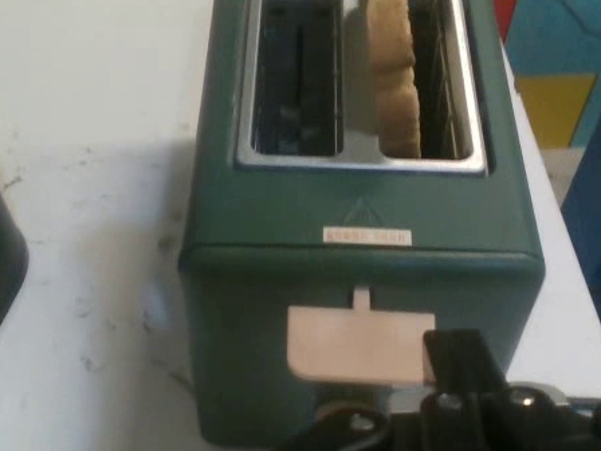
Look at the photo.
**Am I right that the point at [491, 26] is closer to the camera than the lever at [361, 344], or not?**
nope

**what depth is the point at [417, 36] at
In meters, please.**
Roughly 0.385 meters.

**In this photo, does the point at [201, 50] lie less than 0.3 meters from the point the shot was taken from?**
nope

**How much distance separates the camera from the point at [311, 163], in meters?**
The camera is 0.297 meters from the point at [311, 163].

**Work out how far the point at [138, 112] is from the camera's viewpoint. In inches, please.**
The depth is 21.0 inches.

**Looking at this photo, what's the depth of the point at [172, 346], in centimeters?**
The camera is 42.5 centimeters from the point at [172, 346].

